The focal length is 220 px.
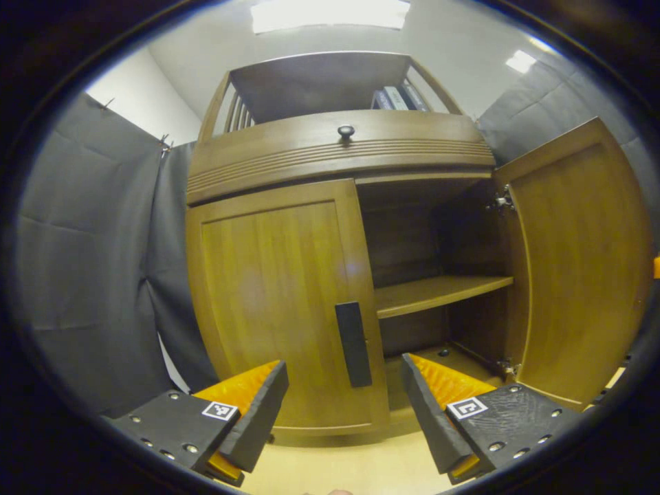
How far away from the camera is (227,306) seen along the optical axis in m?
0.30

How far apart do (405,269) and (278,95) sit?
829 millimetres

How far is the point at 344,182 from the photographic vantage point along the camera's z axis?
0.31 m

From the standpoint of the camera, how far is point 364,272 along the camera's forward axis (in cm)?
29.1

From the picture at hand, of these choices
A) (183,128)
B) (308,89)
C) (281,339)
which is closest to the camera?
(281,339)

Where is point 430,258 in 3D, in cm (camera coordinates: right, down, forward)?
(32.2, 4.1, 65.2)

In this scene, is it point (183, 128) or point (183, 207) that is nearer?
point (183, 207)

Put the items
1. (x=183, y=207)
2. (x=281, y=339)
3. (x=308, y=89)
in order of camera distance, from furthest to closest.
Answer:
(x=183, y=207) → (x=308, y=89) → (x=281, y=339)

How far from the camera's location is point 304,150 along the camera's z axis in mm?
322

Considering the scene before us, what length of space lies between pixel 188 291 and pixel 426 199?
3.132 ft

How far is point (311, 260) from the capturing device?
0.979ft

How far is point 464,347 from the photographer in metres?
0.52

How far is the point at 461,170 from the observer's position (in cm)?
32.2

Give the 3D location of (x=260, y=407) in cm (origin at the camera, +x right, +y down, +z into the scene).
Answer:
(-3.8, 9.5, 8.2)

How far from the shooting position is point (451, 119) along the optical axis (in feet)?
1.07

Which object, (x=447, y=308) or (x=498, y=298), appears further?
(x=447, y=308)

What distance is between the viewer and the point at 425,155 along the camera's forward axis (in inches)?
12.23

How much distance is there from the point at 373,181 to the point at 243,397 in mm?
335

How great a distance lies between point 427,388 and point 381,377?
0.752 feet

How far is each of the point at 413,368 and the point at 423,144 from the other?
1.207 feet

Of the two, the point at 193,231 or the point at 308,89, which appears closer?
the point at 193,231

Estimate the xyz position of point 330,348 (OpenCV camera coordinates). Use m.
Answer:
(-0.001, 0.164, 0.286)

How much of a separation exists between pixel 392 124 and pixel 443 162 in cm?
11.8
